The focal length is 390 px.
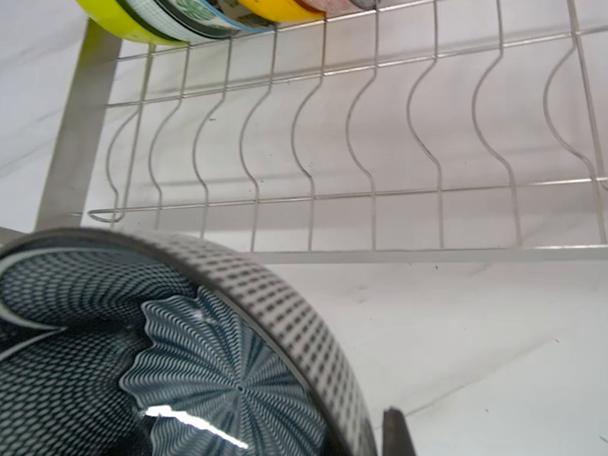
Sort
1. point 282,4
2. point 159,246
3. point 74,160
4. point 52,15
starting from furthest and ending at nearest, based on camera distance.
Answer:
1. point 52,15
2. point 74,160
3. point 282,4
4. point 159,246

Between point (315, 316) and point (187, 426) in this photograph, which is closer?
point (315, 316)

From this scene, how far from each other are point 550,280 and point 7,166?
1.644 feet

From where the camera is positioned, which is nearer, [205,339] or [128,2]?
[205,339]

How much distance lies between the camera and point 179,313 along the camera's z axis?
13.2 cm

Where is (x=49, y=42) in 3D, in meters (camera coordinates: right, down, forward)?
(-0.276, -0.193, 0.471)

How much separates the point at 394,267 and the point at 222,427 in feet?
0.473

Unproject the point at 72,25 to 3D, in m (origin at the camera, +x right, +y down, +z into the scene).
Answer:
(-0.248, -0.209, 0.463)

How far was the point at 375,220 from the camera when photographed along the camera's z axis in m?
0.258

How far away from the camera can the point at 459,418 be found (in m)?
0.213

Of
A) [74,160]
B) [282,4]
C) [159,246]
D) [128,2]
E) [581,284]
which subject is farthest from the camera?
[74,160]

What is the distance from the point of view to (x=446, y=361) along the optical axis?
0.730ft

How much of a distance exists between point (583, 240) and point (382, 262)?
0.119 meters

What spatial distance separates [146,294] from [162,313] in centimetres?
1.0

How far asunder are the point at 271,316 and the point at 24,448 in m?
0.097

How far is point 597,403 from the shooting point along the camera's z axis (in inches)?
7.33

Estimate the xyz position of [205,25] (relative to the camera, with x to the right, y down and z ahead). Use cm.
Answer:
(-6.6, -13.2, 28.0)

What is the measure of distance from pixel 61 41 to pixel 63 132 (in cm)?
22.3

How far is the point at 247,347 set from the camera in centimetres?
12.8

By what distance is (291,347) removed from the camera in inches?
2.71

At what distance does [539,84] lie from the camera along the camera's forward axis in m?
0.229

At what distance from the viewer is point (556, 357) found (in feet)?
0.651

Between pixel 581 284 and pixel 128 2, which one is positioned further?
pixel 128 2
